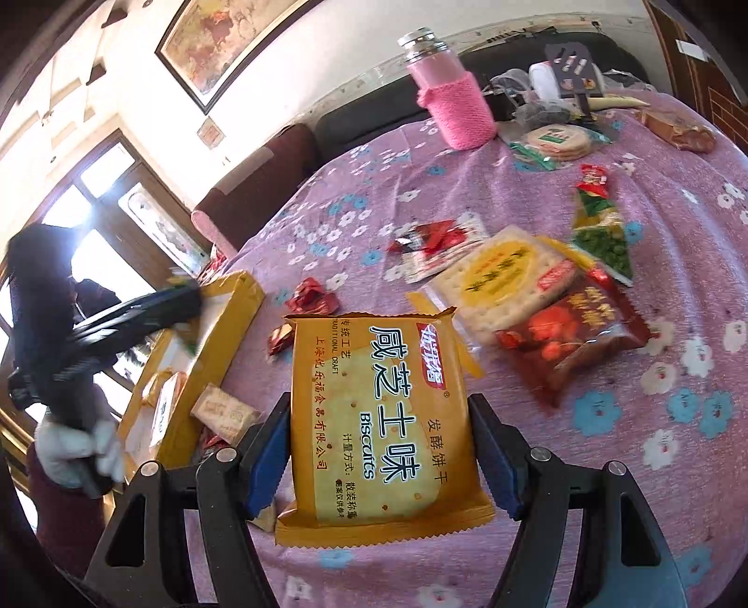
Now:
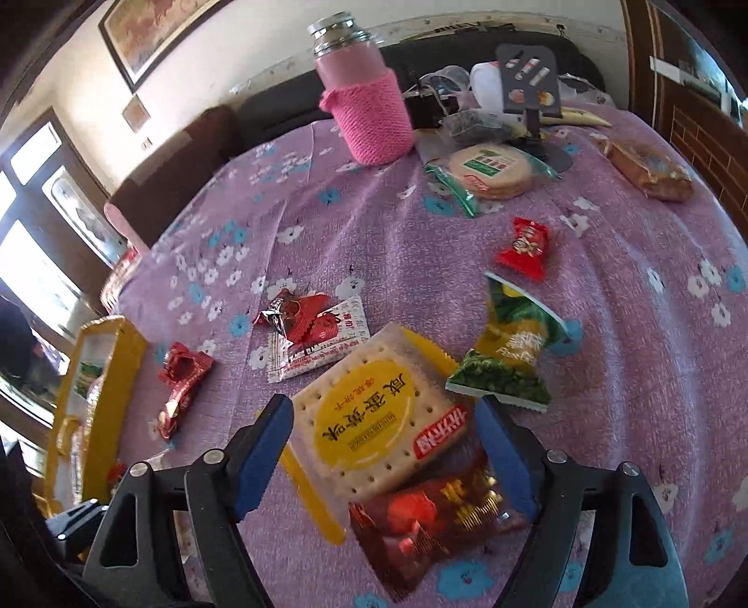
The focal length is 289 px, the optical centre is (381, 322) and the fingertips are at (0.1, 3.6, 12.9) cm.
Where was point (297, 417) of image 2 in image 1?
[442, 285]
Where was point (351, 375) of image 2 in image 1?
[485, 253]
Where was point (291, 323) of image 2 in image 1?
[426, 238]
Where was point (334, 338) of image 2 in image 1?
[464, 242]
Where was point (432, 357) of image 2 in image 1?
[544, 239]
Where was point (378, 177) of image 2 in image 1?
[473, 156]
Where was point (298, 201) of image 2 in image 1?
[409, 175]
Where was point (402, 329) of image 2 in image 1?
[518, 228]
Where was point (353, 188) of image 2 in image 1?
[454, 164]
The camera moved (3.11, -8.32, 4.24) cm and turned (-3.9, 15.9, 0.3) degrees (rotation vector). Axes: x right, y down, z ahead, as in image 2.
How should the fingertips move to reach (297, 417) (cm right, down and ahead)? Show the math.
Same point in image 1: (442, 285)
Lens distortion: small
With the camera's turn undone = (442, 285) rotated by (3.9, -15.9, -0.3) degrees = (361, 265)
Parallax in y = 265 - 417 = -152 px
Pixels from centre = 265 - 322 = -57 px
Depth = (focal length * move down - pixels from centre * move ahead) / parallax = (289 * (-8.32) - (-57) * 4.24) / (-152) = (-2404.48 - (-241.68)) / (-152) = -2162.8 / (-152) = 14.2 cm
Right of the camera: about -4.4 cm
Down from the camera: about 5.0 cm
Offset = (right, down, depth) - fingertips = (-4.4, 5.0, 14.2) - (0.1, 3.6, 12.9) = (-4.5, 1.4, 1.3) cm
Is that point where the fingertips would close? maybe
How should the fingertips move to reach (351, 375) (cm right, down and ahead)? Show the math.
Same point in image 1: (485, 253)
Lens distortion: small
With the camera's turn undone = (485, 253) rotated by (3.9, -15.9, -0.3) degrees = (401, 236)
Parallax in y = 236 - 375 = -139 px
Pixels from centre = 236 - 322 = -86 px
Depth = (focal length * move down - pixels from centre * move ahead) / parallax = (289 * (-8.32) - (-86) * 4.24) / (-139) = (-2404.48 - (-364.64)) / (-139) = -2039.84 / (-139) = 14.7 cm
Right of the camera = (x - centre x) * depth / focal length = (351 - 381) * 14.7 / 289 = -1.5 cm
Down from the camera = (y - centre y) * depth / focal length = (375 - 322) * 14.7 / 289 = 2.7 cm
Offset = (right, down, depth) - fingertips = (-1.5, 2.7, 14.7) - (0.1, 3.6, 12.9) = (-1.6, -0.9, 1.8) cm
Is that point where the fingertips would close? no
